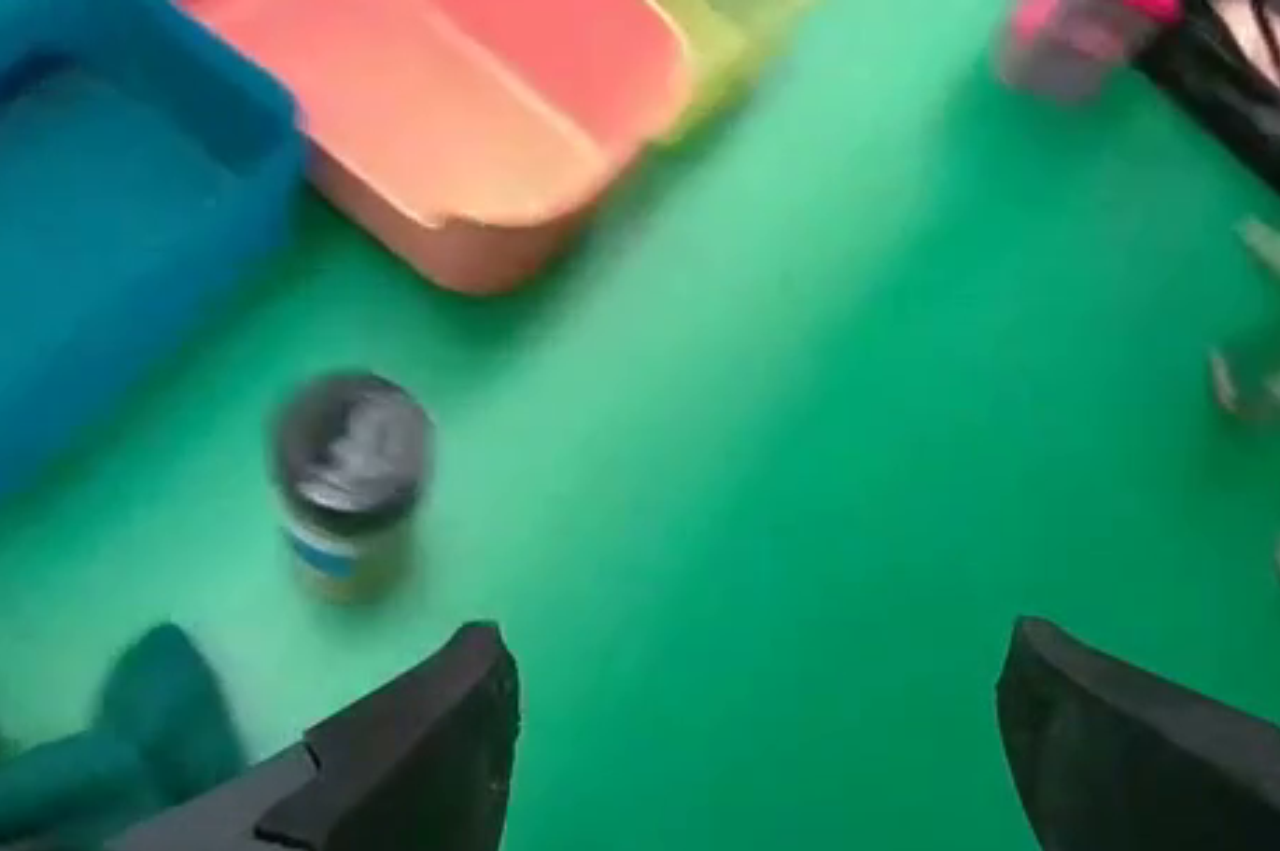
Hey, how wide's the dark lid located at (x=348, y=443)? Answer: 0.041 m
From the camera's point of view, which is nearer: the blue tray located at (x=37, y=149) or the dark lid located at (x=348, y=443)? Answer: the dark lid
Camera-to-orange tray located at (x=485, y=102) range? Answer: 0.429 m
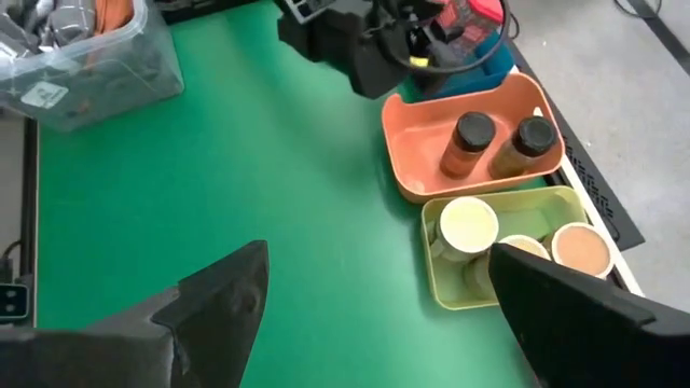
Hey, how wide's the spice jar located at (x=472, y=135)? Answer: 0.041 m
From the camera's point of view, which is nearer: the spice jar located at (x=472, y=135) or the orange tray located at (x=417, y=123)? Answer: the spice jar
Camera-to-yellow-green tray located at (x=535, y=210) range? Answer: 0.459 m
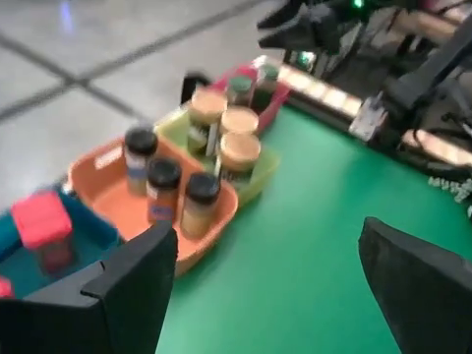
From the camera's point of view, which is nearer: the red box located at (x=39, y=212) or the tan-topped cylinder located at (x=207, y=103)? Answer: the red box
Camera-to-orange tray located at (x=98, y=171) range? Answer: 0.460 m
